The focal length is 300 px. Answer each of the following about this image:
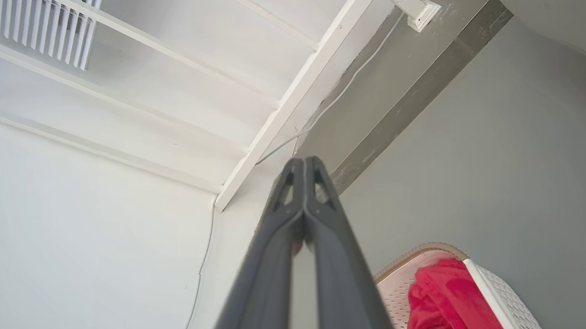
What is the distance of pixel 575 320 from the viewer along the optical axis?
14.33 inches

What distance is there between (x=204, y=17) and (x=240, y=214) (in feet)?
2.23

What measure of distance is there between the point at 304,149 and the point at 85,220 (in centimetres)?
71.1

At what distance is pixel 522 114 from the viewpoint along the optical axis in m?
0.50

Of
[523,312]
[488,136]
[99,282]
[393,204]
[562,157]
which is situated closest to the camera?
[523,312]

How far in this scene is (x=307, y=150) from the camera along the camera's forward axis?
39.74 inches

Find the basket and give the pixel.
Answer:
(512,301)

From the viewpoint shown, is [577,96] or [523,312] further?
[577,96]

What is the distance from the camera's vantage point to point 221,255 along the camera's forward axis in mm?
1080

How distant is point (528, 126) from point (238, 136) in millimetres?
857

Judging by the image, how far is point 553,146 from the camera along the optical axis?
44.3 centimetres

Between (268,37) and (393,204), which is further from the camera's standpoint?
(268,37)

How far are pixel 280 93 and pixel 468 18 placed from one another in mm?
630

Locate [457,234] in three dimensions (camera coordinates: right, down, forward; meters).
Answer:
(0.292, 0.124, 0.533)

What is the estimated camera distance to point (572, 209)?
0.40 meters

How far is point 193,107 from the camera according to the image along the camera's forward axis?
40.21 inches

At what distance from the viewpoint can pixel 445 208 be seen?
569 millimetres

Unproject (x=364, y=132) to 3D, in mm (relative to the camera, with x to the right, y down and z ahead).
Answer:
(182, -82, 756)
